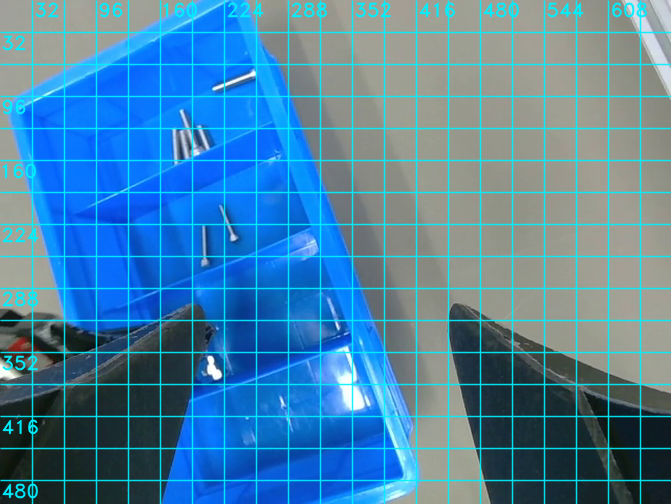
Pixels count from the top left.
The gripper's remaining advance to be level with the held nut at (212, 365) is 7 centimeters.
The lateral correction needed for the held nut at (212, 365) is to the left.
